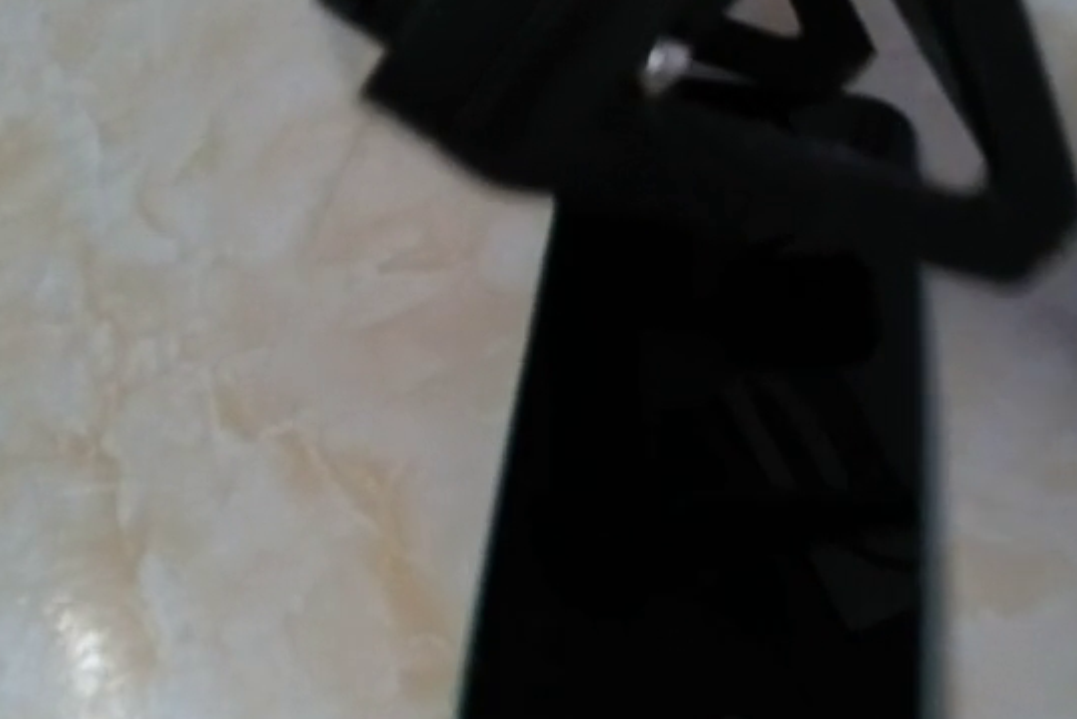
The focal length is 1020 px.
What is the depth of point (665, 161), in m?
0.10
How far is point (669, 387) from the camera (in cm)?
18.3
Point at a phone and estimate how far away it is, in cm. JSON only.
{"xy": [697, 659], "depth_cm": 16.0}
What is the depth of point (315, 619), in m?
0.17
